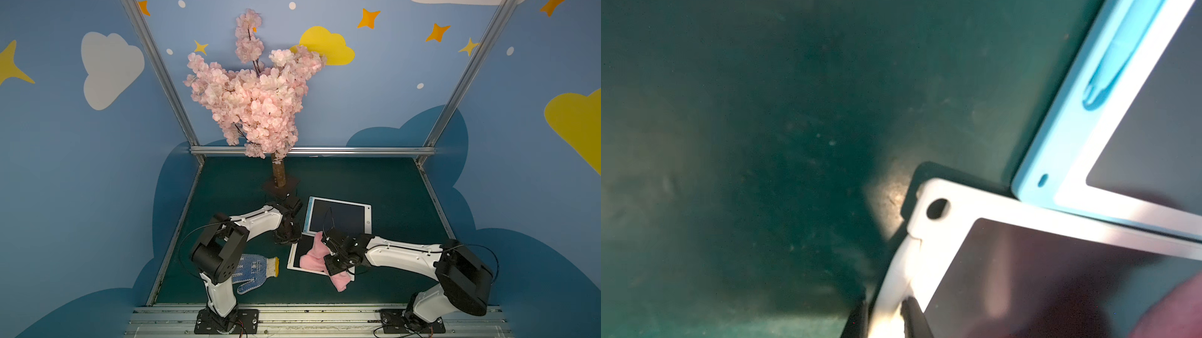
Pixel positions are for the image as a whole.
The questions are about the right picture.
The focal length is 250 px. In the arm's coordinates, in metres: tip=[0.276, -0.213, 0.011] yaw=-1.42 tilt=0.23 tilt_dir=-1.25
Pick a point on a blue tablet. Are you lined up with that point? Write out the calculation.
Blue tablet: at (1063, 134)
Spot straight below the gripper: (887, 284)
Gap right in the image ≈ 0.053 m
Gap up in the image ≈ 0.056 m
Image right, in the arm's axes = (cos(yaw), sin(yaw)) = (cos(-1.42), sin(-1.42)) = (0.150, -0.989)
Image up, in the arm's axes = (-sin(yaw), cos(yaw)) = (0.989, 0.150)
Move = gap right × image right + gap up × image up = 0.053 × (0.150, -0.989) + 0.056 × (0.989, 0.150) = (0.063, -0.044) m
New position = tip + move = (0.276, -0.213) + (0.063, -0.044) = (0.339, -0.257) m
Length of the move = √(0.063² + (-0.044)²) = 0.077 m
Lined up (within 0.02 m)? 0.077 ≥ 0.02, so no
